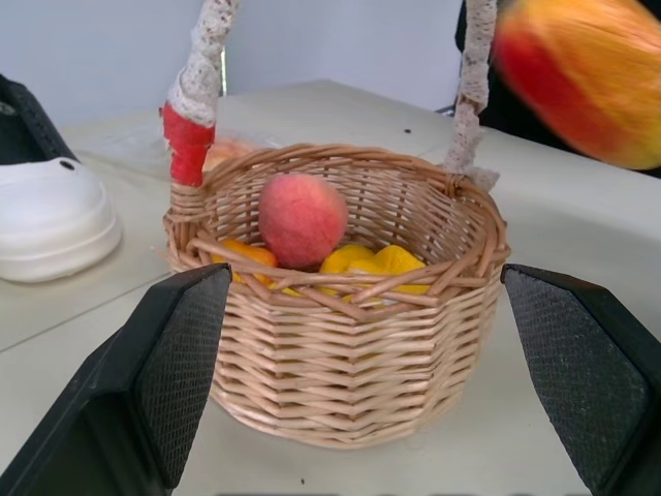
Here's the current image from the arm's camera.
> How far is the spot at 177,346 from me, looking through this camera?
7.0 cm
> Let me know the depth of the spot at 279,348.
18.4 cm
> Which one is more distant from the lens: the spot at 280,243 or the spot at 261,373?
the spot at 280,243
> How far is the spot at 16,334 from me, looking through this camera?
26.5 cm
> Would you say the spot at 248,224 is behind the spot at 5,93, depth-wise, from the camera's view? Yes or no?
no
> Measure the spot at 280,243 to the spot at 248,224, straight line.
3.8 cm
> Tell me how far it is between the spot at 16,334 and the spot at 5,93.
24.0 cm
